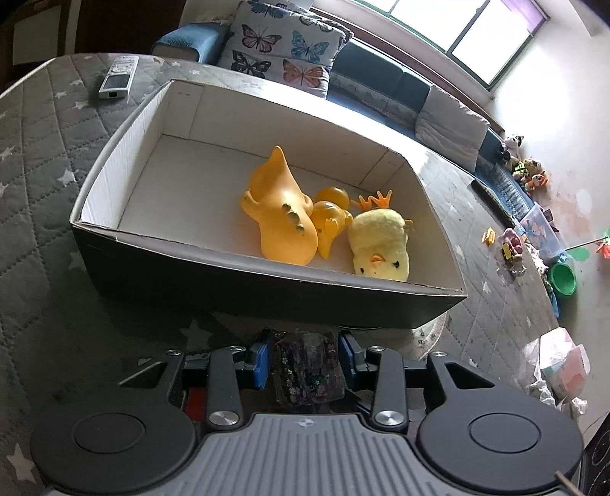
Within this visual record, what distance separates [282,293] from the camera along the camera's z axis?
0.16m

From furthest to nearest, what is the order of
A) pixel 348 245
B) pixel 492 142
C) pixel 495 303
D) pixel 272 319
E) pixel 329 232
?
pixel 492 142
pixel 495 303
pixel 348 245
pixel 329 232
pixel 272 319

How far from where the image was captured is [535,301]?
0.44 m

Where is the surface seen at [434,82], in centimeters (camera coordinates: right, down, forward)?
(102.3, -149.6, 175.7)

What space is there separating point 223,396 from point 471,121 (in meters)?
2.25

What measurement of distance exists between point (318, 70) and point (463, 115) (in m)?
1.11

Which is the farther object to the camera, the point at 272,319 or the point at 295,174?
the point at 295,174

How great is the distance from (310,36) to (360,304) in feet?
5.05

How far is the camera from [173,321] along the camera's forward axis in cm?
17.0

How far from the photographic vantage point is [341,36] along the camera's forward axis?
114.7cm

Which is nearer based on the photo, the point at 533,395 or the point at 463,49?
the point at 533,395

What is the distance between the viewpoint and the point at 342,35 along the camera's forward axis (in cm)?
114.8

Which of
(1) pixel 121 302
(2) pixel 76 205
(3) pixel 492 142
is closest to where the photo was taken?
(2) pixel 76 205

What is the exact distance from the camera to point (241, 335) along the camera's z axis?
186 mm

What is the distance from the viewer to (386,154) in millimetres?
299

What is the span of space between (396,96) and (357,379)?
1.99 metres

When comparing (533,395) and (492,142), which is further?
(492,142)

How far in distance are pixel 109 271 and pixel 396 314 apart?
0.657 feet

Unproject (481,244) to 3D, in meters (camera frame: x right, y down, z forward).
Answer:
(0.308, -0.043, 0.434)

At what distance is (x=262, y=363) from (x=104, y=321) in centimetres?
12.0

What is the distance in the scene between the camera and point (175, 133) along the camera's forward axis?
24.6cm

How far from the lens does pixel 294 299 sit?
16.8 centimetres

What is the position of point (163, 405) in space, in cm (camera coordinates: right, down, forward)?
(-3.6, 3.5, 5.9)
